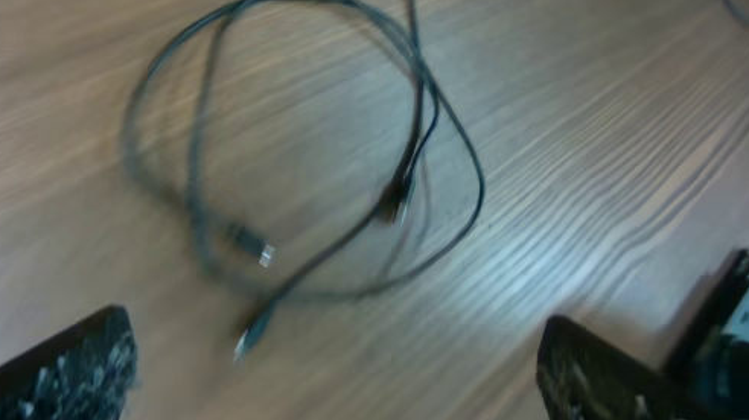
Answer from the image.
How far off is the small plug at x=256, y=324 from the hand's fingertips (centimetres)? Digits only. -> 17.2
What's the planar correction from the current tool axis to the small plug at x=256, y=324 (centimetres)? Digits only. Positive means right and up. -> (-4.4, -11.5)
